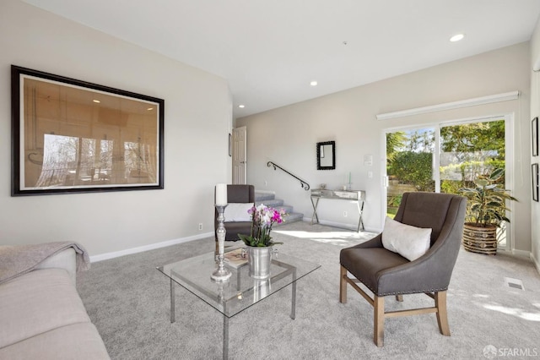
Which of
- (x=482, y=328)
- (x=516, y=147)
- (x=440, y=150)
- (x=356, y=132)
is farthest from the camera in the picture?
(x=356, y=132)

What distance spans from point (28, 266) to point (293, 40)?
11.0 ft

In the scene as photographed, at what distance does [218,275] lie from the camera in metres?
1.59

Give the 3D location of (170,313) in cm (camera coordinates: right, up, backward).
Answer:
(-77, -103, -184)

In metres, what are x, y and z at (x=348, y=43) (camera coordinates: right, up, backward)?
(1.04, 1.80, -3.14)

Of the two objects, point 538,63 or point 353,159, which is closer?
point 538,63

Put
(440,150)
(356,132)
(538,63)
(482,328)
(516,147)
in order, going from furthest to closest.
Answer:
1. (356,132)
2. (440,150)
3. (516,147)
4. (538,63)
5. (482,328)

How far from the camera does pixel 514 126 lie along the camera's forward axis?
3180 mm

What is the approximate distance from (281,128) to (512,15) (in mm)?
4151

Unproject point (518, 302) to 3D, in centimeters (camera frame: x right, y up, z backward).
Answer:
(210, -104, -202)

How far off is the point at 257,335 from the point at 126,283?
1502mm

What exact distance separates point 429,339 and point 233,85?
14.8ft

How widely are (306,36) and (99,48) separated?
8.29 ft

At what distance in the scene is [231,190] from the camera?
3.52 m

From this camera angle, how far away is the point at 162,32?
290 centimetres

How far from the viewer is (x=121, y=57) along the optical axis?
10.0 feet

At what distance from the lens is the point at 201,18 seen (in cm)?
264

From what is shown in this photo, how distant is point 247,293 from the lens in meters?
1.42

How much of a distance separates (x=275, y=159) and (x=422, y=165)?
127 inches

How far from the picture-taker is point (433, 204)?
6.14ft

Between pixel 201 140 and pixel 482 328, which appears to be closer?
pixel 482 328

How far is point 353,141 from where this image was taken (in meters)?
4.73

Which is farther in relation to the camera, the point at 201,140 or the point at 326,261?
the point at 201,140
